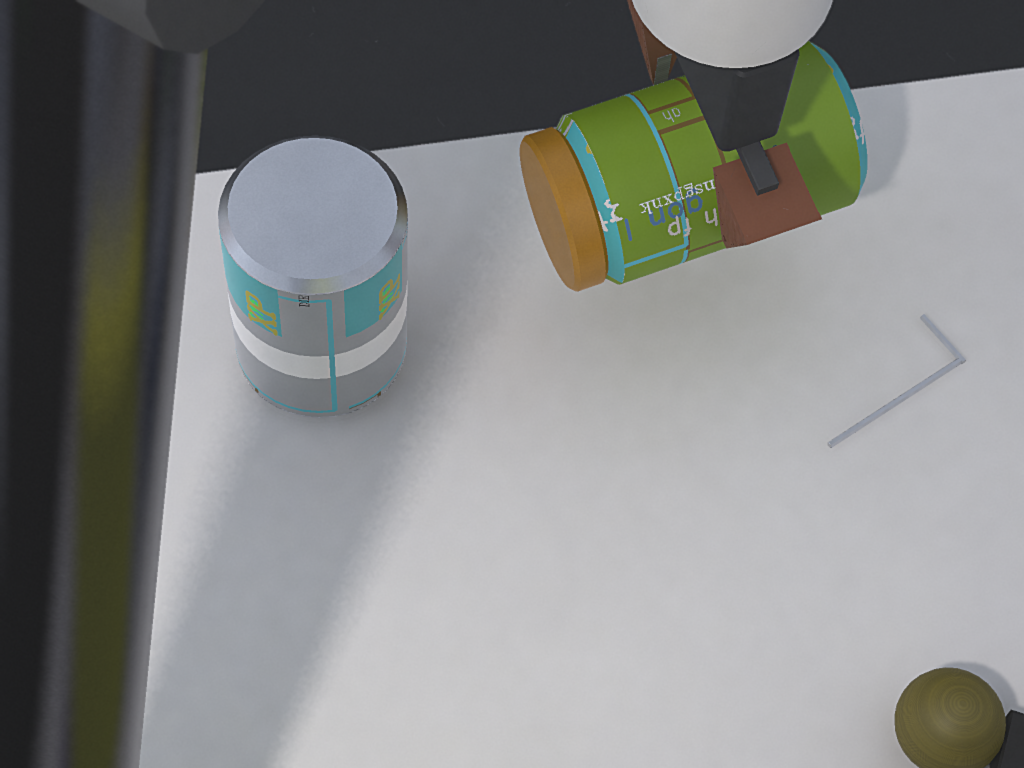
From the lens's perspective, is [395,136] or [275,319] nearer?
[275,319]

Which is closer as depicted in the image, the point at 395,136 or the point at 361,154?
the point at 361,154

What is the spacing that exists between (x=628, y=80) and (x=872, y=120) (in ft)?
2.60

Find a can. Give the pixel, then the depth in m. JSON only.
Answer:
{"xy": [316, 274], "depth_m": 0.782}

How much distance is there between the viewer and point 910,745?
2.597 feet

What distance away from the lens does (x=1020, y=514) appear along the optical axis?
0.87 meters

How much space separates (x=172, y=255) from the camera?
0.38 meters

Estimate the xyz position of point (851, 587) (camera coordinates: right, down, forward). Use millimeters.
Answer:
(141, 85, 851)

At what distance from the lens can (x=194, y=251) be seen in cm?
91.4

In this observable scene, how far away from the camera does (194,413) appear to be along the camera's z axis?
87.5cm

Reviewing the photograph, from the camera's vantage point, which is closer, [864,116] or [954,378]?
[954,378]

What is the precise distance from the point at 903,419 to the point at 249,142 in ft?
3.01

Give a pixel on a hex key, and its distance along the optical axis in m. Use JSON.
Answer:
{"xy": [910, 391], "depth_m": 0.894}

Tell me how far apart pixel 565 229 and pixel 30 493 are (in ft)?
1.41

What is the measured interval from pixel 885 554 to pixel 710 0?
0.29 m

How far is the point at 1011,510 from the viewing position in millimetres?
872

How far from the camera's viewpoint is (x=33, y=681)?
1.539ft

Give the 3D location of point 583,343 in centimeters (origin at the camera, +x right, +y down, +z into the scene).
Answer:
(3.2, -1.8, 90.1)

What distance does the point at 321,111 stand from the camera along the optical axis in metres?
1.71
